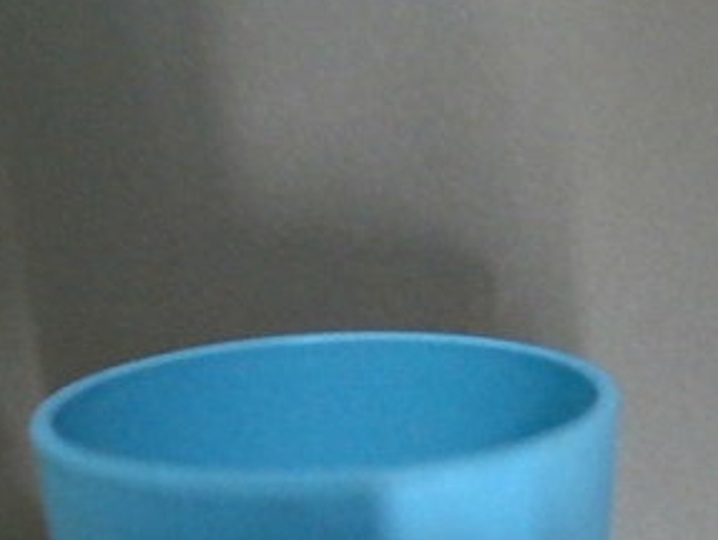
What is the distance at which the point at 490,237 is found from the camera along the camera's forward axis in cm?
17.9

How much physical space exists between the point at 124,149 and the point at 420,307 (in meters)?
0.059

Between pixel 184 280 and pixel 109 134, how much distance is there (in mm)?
28

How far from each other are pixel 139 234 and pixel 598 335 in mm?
86

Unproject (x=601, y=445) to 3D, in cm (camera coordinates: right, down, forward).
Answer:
(3.7, 2.7, 14.4)

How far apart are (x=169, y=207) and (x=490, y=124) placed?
0.059 m

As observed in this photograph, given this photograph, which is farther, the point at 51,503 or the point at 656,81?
the point at 656,81

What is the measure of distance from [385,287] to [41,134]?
6.5 cm

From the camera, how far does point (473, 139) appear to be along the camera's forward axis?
178mm

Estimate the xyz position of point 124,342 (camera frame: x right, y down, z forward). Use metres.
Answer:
(-0.041, 0.013, 0.175)

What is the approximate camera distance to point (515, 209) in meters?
0.179

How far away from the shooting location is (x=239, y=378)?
16.7cm

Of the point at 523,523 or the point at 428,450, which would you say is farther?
the point at 428,450

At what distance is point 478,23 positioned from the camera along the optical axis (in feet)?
0.581

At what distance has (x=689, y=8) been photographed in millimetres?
180

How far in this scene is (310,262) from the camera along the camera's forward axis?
0.578 ft

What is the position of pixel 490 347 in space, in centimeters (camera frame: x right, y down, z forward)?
(2.3, 1.3, 16.5)

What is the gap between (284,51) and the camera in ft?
0.572

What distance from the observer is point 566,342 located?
182 mm
